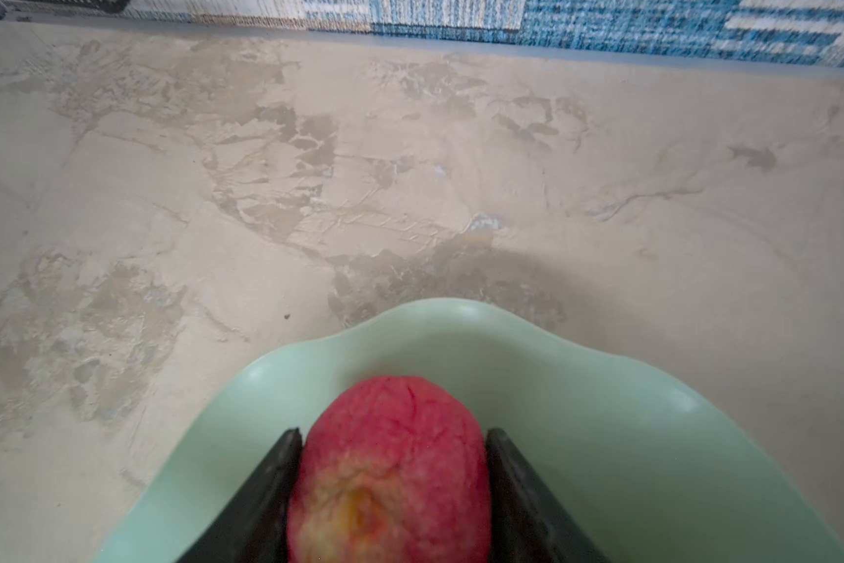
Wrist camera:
the bowl at column 666, row 484 left or right of hand: right
the bowl at column 666, row 484 distance from viewpoint: 10.0 cm
up-down alignment to the bowl at column 666, row 484, tool frame: down: 1.4 cm
